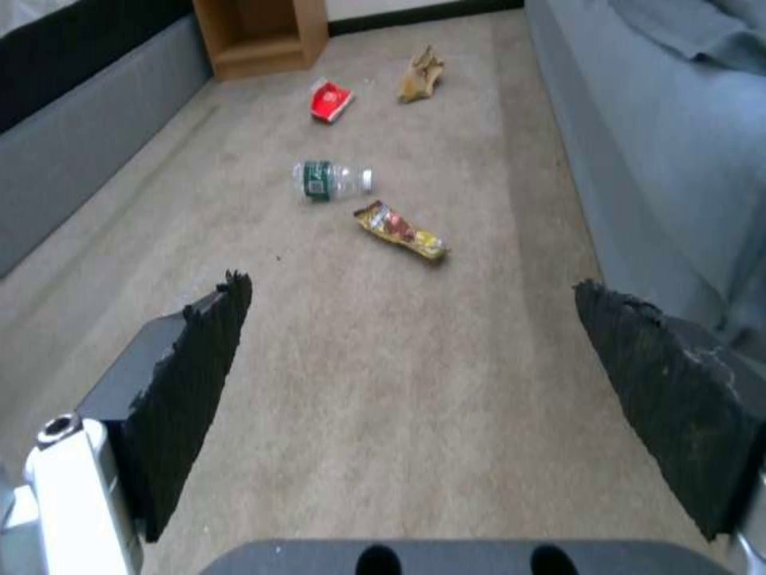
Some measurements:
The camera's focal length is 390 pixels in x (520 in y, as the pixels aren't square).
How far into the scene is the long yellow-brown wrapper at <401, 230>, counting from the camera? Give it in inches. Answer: 28.6 inches
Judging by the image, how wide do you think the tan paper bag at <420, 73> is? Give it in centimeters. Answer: 9.2 centimeters
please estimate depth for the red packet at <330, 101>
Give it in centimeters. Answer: 113.5 centimeters
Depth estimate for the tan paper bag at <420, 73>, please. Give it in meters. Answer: 1.139 meters
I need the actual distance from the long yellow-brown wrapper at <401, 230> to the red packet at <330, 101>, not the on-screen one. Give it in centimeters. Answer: 55.8 centimeters
